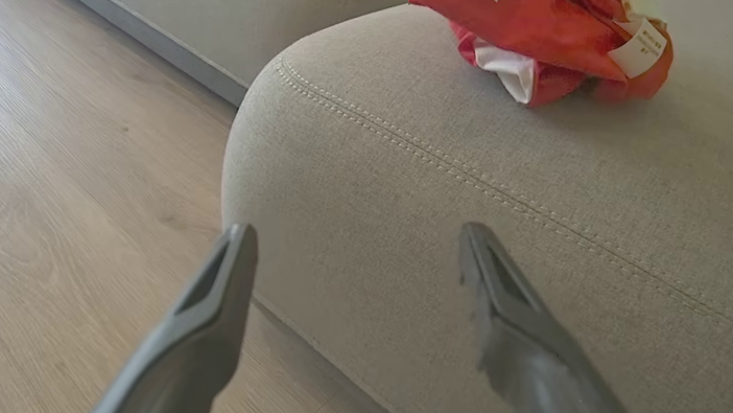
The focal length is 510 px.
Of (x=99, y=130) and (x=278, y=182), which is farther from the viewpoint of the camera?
(x=99, y=130)

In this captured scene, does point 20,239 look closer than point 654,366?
No

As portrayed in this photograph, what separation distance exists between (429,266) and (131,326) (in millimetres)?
387

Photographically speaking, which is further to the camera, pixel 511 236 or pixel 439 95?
pixel 439 95

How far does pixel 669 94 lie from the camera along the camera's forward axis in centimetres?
37.1

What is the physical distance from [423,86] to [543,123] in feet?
0.292

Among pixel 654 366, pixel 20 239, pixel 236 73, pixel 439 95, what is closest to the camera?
pixel 654 366

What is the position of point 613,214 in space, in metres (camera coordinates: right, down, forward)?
(0.145, 0.005, 0.297)

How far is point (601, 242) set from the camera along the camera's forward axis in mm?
291

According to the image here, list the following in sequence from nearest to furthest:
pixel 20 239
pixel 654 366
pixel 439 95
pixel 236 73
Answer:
pixel 654 366, pixel 439 95, pixel 20 239, pixel 236 73

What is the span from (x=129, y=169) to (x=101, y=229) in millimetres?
129

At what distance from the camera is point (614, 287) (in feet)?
0.930

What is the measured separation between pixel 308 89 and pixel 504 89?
0.148 m

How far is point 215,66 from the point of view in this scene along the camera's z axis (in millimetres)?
838

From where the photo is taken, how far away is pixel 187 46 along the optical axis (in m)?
0.867

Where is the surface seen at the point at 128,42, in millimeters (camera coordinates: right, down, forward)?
(-506, -350, 1059)

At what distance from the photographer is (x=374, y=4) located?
2.212 feet

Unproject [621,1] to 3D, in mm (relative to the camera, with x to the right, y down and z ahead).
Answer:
(160, -128, 306)

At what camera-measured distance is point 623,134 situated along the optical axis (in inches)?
13.12

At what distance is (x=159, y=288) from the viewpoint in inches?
23.97

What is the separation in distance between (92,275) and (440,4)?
52.3cm

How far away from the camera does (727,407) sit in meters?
0.259

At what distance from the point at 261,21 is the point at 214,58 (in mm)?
149
